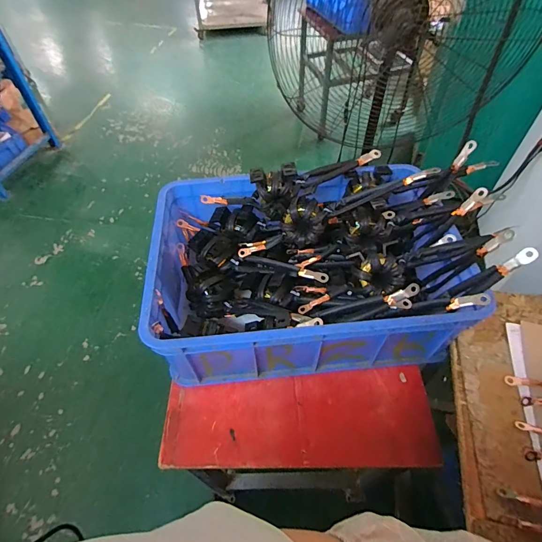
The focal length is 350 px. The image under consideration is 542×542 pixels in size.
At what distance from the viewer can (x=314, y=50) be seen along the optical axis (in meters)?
2.29

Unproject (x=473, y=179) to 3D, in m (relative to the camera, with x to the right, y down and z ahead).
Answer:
(1.000, -0.453, 1.718)

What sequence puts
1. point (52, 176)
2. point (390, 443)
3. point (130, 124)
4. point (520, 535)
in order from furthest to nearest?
1. point (130, 124)
2. point (52, 176)
3. point (390, 443)
4. point (520, 535)

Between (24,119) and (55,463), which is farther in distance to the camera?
(24,119)

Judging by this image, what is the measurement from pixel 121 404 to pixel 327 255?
1071 millimetres

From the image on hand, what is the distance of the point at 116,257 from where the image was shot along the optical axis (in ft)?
5.85

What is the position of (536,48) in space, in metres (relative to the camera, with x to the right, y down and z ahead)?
(0.987, -0.825, 1.291)

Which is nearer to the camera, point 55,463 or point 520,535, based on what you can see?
point 520,535

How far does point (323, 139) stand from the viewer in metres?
2.38

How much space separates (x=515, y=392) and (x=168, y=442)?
643 millimetres

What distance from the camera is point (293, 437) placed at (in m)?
0.64

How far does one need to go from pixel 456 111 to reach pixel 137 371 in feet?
5.69

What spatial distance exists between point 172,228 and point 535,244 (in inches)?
48.63

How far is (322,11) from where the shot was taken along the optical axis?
191.9 centimetres

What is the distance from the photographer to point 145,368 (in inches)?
55.27

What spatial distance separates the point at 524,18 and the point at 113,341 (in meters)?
1.99

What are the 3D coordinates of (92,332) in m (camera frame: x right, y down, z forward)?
(-0.789, 0.273, 1.536)

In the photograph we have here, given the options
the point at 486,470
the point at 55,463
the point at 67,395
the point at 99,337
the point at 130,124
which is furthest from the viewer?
the point at 130,124

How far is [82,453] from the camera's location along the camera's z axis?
1.25 metres

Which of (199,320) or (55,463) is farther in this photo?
(55,463)

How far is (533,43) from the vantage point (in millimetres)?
1248

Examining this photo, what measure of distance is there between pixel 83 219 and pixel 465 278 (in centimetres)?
199.2

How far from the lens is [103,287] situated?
1.67 meters
